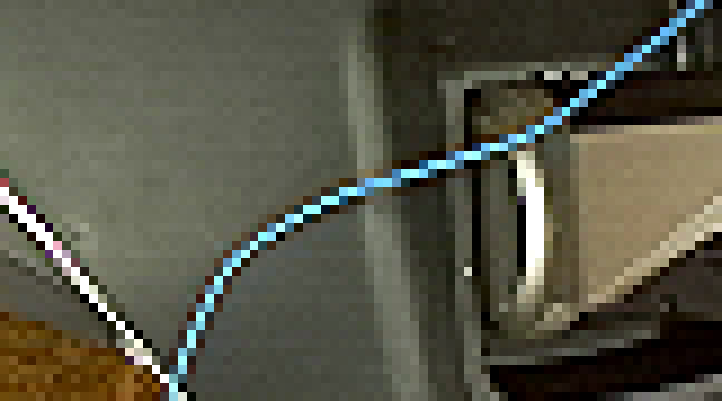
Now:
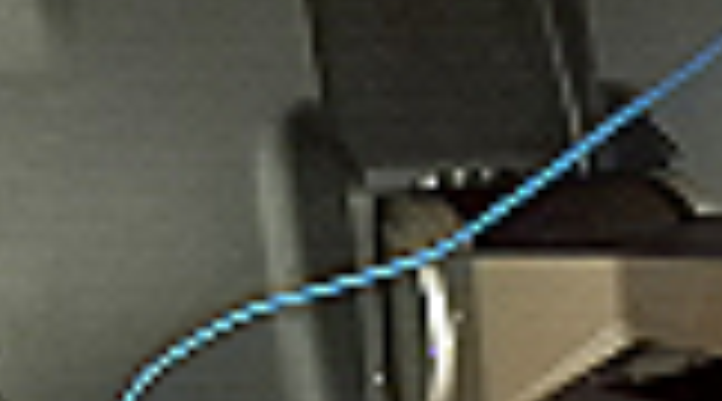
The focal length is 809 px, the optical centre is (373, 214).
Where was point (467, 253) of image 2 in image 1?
[564, 133]
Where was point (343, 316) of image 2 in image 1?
[432, 201]
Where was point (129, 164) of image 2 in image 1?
[217, 50]
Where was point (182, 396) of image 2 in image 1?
[271, 281]
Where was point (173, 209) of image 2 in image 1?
[261, 96]
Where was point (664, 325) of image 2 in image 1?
out of view
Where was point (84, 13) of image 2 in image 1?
out of view
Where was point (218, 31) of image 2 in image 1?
out of view
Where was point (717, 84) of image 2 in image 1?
out of view
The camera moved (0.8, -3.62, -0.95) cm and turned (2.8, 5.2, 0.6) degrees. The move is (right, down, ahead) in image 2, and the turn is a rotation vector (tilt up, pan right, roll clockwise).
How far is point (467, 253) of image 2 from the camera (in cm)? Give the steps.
Match in image 1: (564, 133)
Lens distortion: small
With the camera's turn undone = (564, 133) rotated by (-2.8, -5.2, -0.6) degrees = (487, 172)
Parallax in y = 172 - 253 = -81 px
Pixels from centre = 172 - 214 = -42 px
Depth = (focal length * move down - pixels from centre * move ahead) / parallax = (809 * (-3.62) - (-42) * (-0.95)) / (-81) = (-2928.58 - 39.9) / (-81) = -2968.48 / (-81) = 36.6 cm
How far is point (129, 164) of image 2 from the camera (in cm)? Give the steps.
Match in image 1: (217, 50)
Lens distortion: small
With the camera's turn undone = (217, 50) rotated by (-2.8, -5.2, -0.6) degrees = (139, 90)
Parallax in y = 90 - 164 = -74 px
Pixels from centre = 90 - 214 = -124 px
Depth = (focal length * move down - pixels from centre * move ahead) / parallax = (809 * (-3.62) - (-124) * (-0.95)) / (-74) = (-2928.58 - 117.8) / (-74) = -3046.38 / (-74) = 41.2 cm
